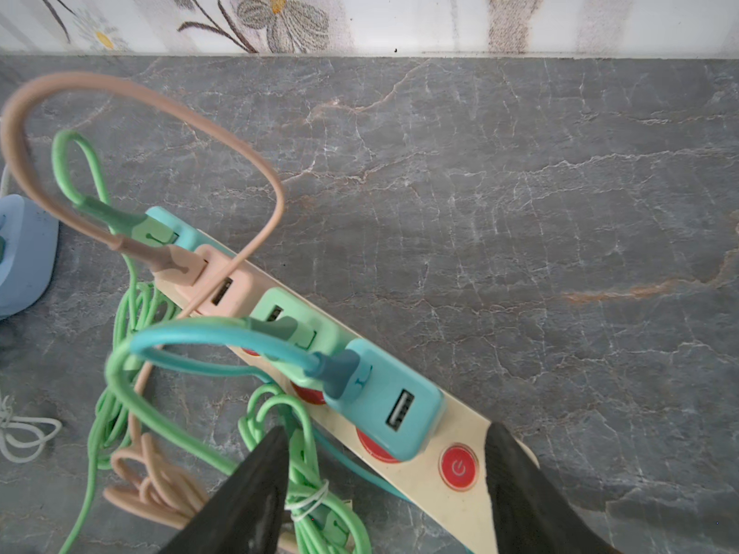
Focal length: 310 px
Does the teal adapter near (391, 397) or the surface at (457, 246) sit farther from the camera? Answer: the surface at (457, 246)
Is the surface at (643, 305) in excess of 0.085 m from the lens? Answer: yes
